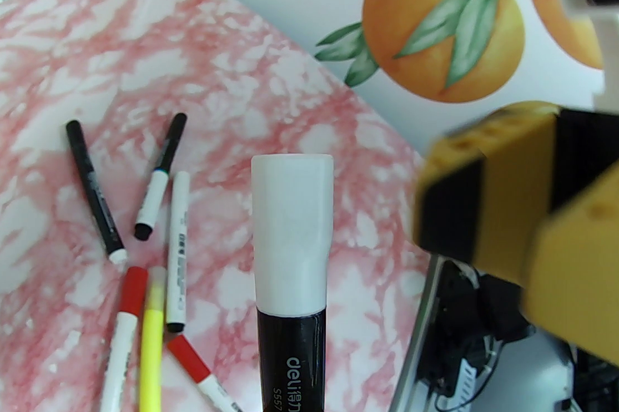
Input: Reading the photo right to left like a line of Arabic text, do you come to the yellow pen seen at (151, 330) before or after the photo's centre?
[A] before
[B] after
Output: B
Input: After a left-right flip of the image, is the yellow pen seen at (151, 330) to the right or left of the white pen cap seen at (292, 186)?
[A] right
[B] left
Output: A
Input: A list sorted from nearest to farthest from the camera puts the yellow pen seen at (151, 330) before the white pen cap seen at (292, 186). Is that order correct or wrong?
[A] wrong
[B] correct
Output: A
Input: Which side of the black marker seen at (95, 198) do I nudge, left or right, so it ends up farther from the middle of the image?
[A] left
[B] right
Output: B
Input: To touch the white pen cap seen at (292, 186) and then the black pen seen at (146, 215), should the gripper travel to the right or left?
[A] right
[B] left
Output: B
